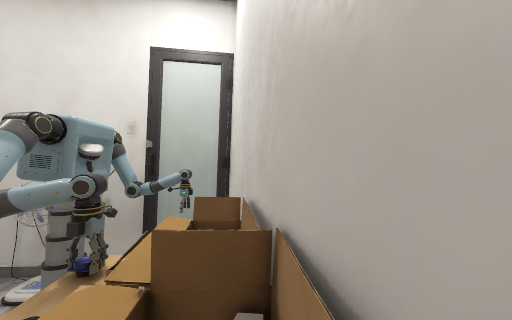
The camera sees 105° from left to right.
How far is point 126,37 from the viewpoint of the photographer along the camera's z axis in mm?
1816

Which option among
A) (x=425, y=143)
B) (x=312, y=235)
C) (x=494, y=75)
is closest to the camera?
(x=494, y=75)

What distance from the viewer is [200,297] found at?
0.30 metres

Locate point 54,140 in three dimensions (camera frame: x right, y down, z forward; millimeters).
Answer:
(-835, -81, 824)

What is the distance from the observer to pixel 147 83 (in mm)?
1830

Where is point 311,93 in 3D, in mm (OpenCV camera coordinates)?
(62, -75, 223)

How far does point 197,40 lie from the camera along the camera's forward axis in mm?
1874

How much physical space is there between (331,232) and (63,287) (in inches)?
27.21

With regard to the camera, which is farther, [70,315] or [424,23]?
[70,315]

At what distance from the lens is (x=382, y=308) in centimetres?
11.8

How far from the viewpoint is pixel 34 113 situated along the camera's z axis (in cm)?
73.4

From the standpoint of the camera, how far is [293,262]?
0.21 meters

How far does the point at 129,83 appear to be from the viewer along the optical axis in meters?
1.81

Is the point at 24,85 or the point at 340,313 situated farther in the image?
the point at 24,85

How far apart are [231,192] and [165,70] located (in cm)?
129.2

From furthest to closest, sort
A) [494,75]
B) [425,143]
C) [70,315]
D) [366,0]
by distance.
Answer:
[70,315] → [366,0] → [425,143] → [494,75]

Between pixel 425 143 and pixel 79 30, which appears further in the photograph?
pixel 79 30

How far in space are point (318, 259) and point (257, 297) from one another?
172 millimetres

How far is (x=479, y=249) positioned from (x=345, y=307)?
4.34 inches

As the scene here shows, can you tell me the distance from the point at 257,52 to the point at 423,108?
58.9 cm

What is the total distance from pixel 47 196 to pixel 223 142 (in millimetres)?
1404

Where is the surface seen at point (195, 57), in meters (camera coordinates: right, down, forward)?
(-0.565, -0.957, 1.856)

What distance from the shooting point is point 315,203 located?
0.669 feet
